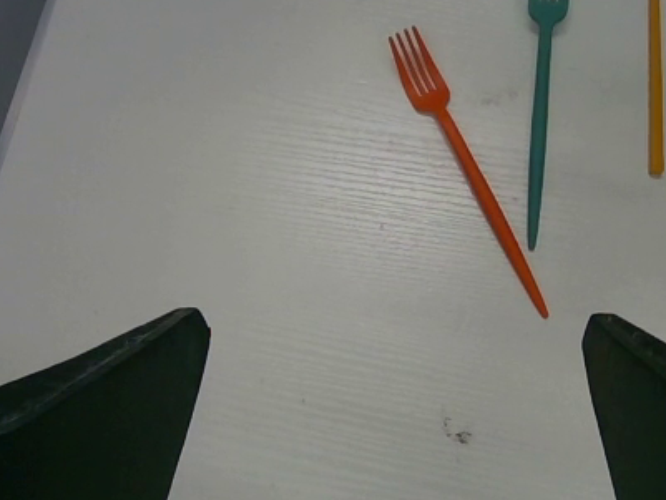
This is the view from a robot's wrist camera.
Would the teal fork at [540, 92] have a smaller row number than the dark scuff in an image array where row 0 is the top? Yes
Which of the dark scuff or the teal fork at [540, 92] would a wiper moving downward from the image's top border reach sooner? The teal fork
A vertical line starts at the photo's centre and slides sideways. To reach a side edge without ever crossing the dark scuff, which way should it slide, right or left? Left
If the robot's rightward approach in the camera view was meant to end in line with the teal fork at [540, 92], which error did it make, overshot or stopped short? Stopped short
